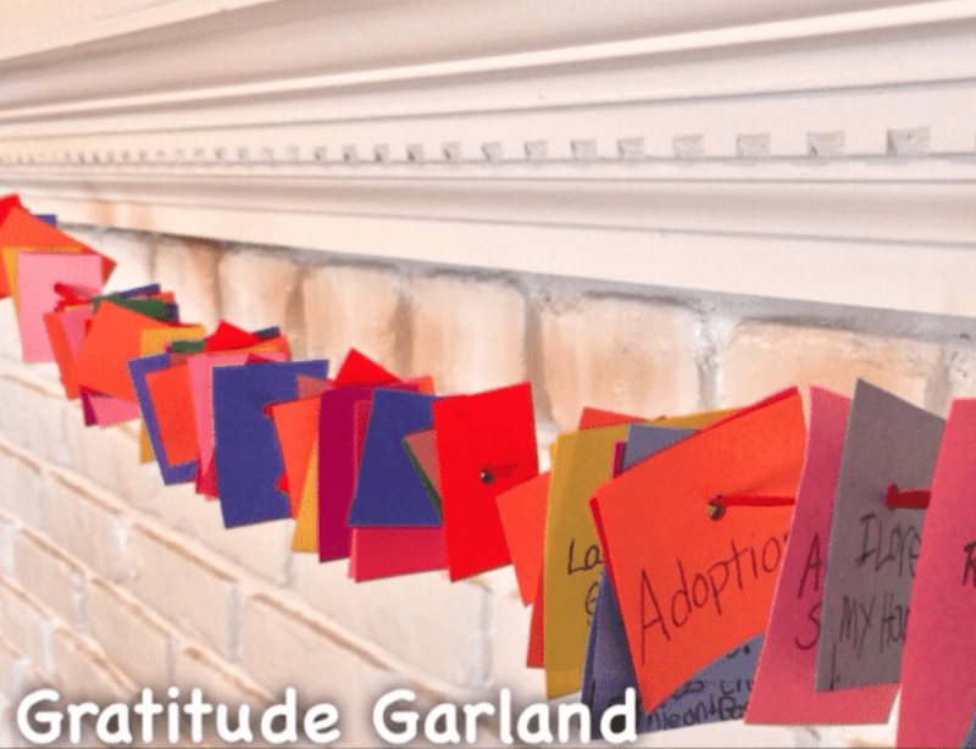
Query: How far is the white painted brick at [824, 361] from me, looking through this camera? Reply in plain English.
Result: Its depth is about 0.478 m.
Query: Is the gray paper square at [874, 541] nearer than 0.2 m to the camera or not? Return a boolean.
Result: False
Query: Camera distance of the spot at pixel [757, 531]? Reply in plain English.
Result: 0.442 m, roughly.
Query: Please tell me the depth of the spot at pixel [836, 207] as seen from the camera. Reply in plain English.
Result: 0.431 m from the camera.
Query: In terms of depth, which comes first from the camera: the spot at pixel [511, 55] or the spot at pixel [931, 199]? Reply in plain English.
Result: That's the spot at pixel [931, 199].
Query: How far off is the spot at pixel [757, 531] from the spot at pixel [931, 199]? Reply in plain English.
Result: Straight line: 0.108 m.
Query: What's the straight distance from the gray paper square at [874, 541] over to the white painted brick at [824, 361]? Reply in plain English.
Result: ~0.087 m
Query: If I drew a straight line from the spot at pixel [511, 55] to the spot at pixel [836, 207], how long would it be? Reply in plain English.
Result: ~0.117 m
